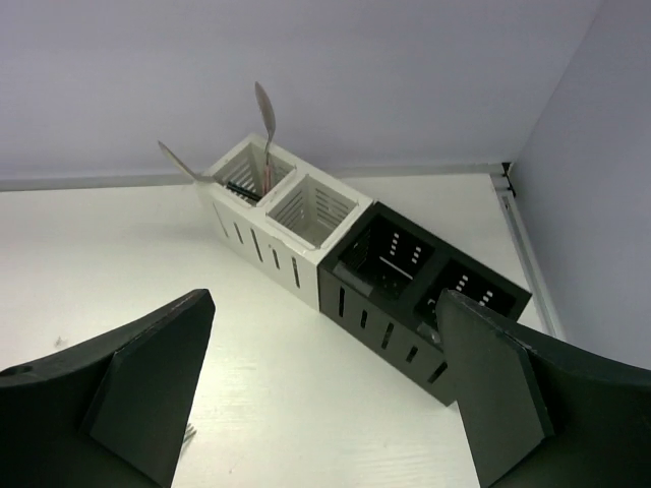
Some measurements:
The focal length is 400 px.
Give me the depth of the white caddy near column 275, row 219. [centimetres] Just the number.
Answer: 47.0
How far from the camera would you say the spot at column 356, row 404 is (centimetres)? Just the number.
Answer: 46.1
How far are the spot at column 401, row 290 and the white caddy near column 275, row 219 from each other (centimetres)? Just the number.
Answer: 18.5
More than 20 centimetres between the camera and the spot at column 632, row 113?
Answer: yes
